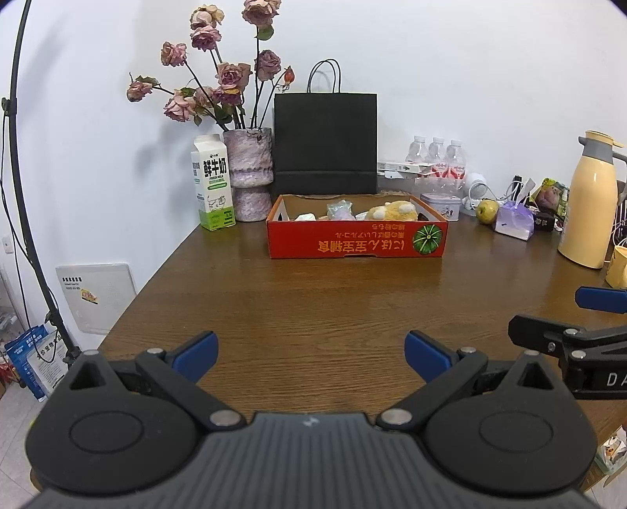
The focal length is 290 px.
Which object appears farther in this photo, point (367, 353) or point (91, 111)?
point (91, 111)

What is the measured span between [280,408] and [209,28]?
2.160ft

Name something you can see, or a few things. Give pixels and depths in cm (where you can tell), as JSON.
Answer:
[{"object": "milk carton", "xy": [212, 181], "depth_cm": 65.3}, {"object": "black bag", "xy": [325, 139], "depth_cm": 67.3}, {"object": "red box", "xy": [356, 244], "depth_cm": 51.1}, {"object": "brown tabletop", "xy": [313, 305], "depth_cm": 38.9}, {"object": "yellow flask", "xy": [590, 199]}, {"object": "yellow plush", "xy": [394, 210], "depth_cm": 53.0}]

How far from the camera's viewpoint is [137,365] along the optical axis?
0.08 meters

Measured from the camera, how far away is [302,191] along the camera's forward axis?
2.367 feet

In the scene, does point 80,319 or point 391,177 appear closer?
point 391,177

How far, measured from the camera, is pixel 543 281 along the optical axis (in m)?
0.42

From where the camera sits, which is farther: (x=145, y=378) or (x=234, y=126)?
(x=234, y=126)

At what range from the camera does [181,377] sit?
7.5 centimetres

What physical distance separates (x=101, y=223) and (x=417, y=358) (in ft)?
3.54

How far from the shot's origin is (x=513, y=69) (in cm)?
65.7

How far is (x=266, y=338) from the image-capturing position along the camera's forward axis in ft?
1.08

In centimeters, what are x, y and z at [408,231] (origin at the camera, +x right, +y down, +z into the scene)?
(17.1, -5.3, 49.9)

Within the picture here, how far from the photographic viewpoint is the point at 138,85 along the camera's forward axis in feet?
1.66

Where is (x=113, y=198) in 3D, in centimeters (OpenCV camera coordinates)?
(-66.4, -21.0, 80.4)

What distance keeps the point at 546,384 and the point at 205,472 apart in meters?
0.10

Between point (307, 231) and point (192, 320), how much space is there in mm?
243

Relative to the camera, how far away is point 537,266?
47.2cm
